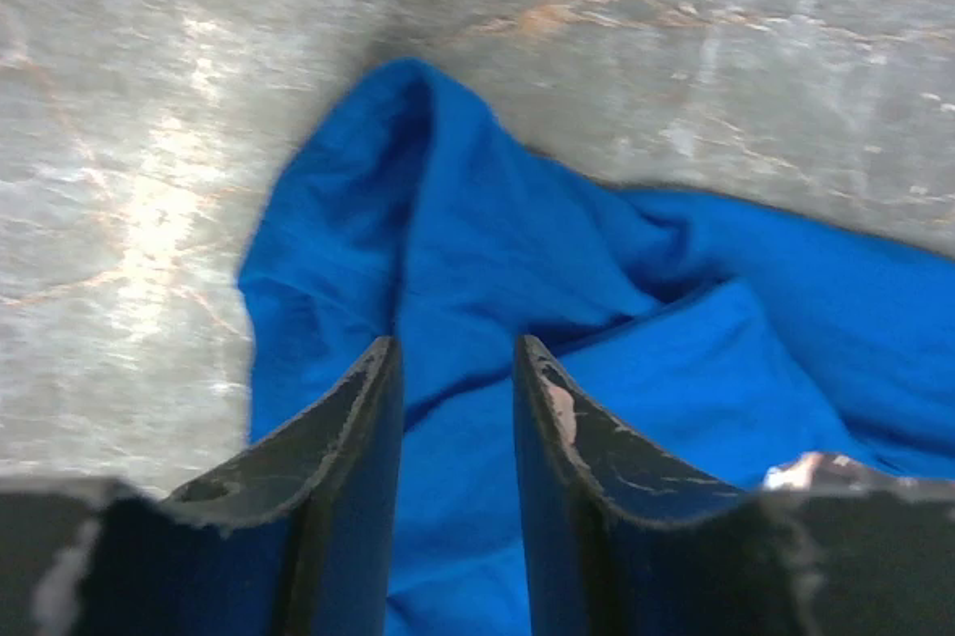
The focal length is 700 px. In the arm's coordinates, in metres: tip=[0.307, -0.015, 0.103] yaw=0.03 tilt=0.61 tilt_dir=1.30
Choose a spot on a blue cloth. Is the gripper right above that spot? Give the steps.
Blue cloth: pixel (779, 337)
Spot straight below the gripper: (410, 259)
Gap right in the image: about 0.147 m
Gap up in the image: about -0.047 m
Image right, in the arm's axes = (cos(yaw), sin(yaw)) = (cos(0.03), sin(0.03)) = (1.000, 0.030)
Image up, in the arm's axes = (-sin(yaw), cos(yaw)) = (-0.030, 1.000)
Move = gap right * image right + gap up * image up = 0.147 * (1.000, 0.030) + (-0.047) * (-0.030, 1.000) = (0.148, -0.043) m
Target = tip + move = (0.307, -0.015) + (0.148, -0.043) = (0.455, -0.058) m
Distance to move = sqrt(0.148^2 + (-0.043)^2) = 0.154 m
Lined up (within 0.02 m)? 0.154 >= 0.02, so no
